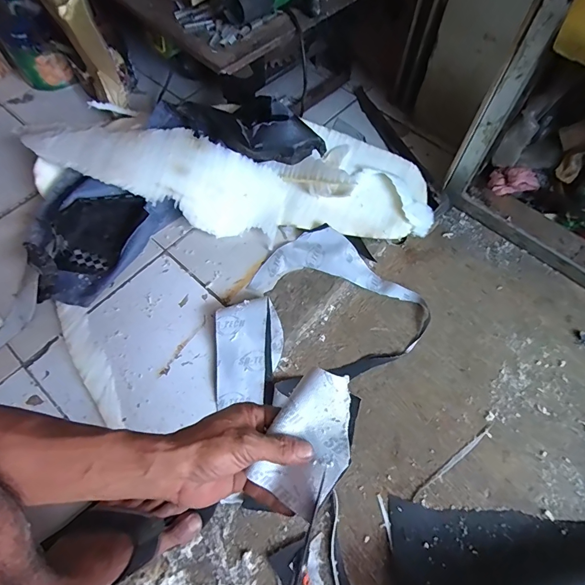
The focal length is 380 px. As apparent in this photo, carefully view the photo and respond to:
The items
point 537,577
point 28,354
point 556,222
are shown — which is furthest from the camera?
point 556,222

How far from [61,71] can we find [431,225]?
3.042 ft

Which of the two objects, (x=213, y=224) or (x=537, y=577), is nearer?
(x=537, y=577)

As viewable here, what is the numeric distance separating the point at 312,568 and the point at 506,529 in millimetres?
276

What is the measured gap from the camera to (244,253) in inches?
28.46

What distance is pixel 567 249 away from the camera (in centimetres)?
73.6

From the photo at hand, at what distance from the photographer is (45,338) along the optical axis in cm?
63.5

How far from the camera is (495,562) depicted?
1.619 ft

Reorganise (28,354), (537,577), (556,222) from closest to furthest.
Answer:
(537,577) < (28,354) < (556,222)

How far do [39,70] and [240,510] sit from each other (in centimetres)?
102.5

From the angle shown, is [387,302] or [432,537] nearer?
[432,537]

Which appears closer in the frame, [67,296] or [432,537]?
[432,537]

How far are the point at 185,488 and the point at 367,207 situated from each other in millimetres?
597

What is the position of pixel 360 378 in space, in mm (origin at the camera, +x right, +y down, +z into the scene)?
(114, 145, 638)

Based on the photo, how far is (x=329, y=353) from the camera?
66.1 cm

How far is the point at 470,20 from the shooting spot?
71.8cm

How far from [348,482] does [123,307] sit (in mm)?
469

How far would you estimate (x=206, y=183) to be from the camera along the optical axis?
0.704 m

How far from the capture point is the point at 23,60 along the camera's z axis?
0.856 metres

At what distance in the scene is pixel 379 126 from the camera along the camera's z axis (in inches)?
35.30

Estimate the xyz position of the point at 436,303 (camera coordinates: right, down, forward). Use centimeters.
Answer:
(26.6, 2.1, 70.1)

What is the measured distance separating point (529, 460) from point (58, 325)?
31.06 inches

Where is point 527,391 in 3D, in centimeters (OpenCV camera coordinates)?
(38.9, 16.4, 62.9)
